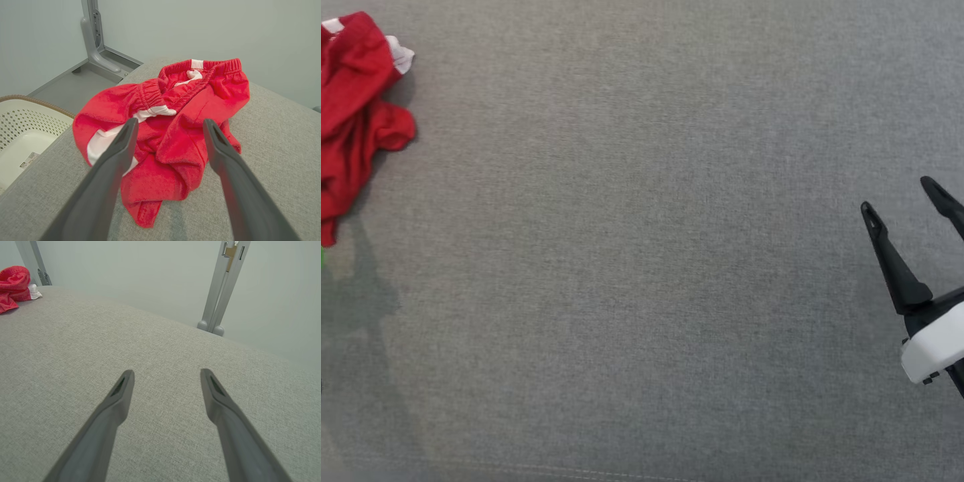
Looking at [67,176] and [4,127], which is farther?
[4,127]

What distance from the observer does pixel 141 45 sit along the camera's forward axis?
72.9 cm

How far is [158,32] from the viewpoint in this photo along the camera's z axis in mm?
648

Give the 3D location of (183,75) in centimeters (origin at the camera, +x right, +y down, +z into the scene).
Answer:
(3.6, -7.0, 24.8)

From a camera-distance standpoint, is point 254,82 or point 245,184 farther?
point 254,82

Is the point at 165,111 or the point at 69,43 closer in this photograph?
the point at 165,111

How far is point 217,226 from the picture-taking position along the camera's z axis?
0.153m

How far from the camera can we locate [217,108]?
0.152 m

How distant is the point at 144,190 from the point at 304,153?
0.227m

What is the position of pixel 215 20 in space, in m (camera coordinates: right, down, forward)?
(0.183, -0.334, 0.524)

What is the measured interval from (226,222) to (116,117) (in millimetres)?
145

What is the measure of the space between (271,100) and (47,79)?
0.697 meters

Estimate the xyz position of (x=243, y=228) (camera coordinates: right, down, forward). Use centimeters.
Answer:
(2.9, 3.8, 5.5)

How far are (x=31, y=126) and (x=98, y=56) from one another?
397 millimetres

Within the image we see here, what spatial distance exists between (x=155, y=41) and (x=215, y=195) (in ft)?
2.177

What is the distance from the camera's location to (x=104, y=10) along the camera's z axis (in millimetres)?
698

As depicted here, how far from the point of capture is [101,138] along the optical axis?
0.454 ft

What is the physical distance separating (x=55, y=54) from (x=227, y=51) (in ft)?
2.023

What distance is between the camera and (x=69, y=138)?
0.661 feet

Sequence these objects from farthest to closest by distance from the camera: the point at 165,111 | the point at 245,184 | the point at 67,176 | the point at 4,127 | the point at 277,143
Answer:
the point at 4,127 → the point at 277,143 → the point at 67,176 → the point at 165,111 → the point at 245,184

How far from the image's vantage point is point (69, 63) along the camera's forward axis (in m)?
0.650

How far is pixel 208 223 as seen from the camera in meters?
0.154

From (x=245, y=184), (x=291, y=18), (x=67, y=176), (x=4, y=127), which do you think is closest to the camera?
(x=245, y=184)
